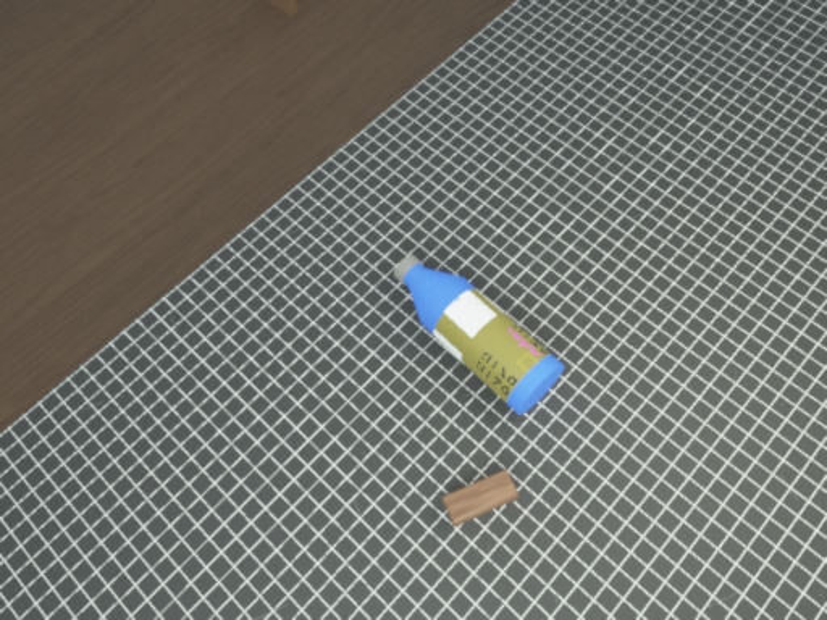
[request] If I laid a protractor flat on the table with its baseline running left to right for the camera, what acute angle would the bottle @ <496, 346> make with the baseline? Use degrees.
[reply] 47
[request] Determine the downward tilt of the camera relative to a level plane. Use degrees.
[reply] 63
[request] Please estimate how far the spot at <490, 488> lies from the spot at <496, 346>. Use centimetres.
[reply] 13.0
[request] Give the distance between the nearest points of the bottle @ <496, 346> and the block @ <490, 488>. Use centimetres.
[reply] 5.2
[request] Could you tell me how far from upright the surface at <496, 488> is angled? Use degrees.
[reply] 90
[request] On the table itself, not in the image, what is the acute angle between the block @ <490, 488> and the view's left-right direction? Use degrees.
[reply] 22
